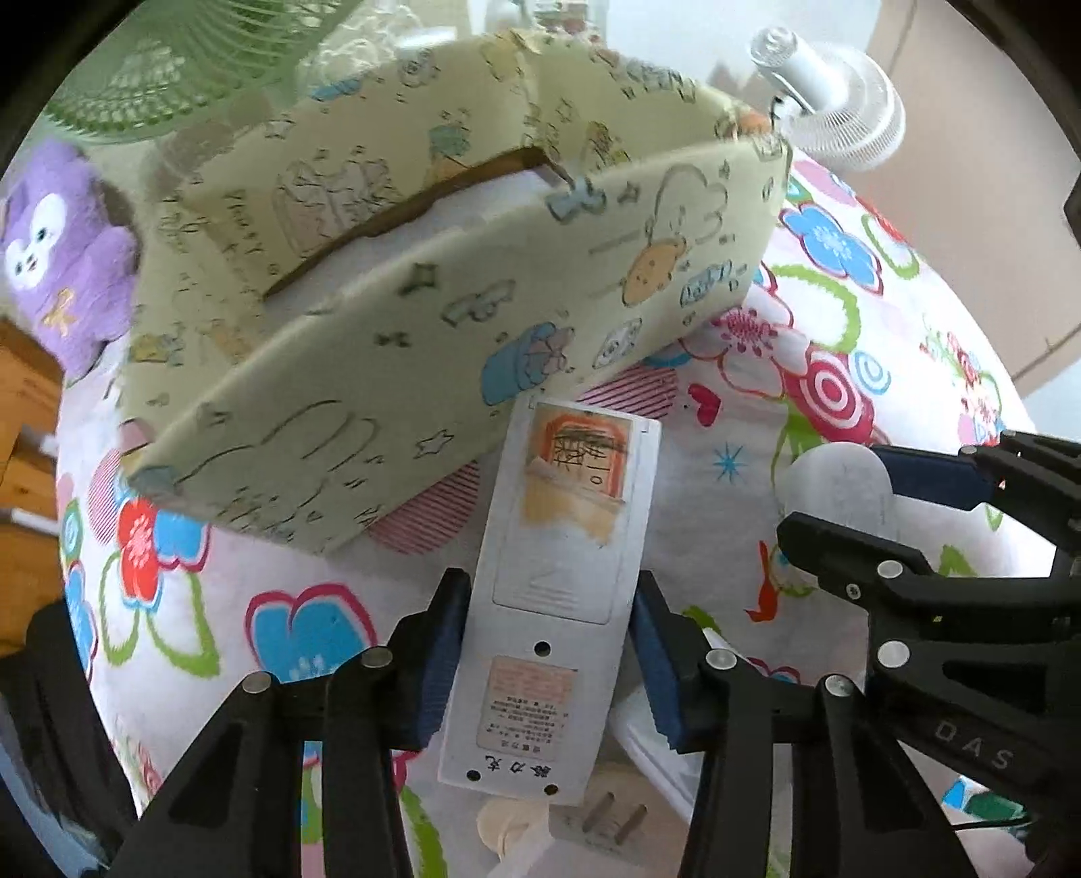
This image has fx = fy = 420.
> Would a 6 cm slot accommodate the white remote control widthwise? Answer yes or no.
Yes
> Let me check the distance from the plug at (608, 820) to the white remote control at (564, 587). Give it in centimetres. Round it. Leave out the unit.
10
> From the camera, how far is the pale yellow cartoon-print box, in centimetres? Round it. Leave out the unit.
7
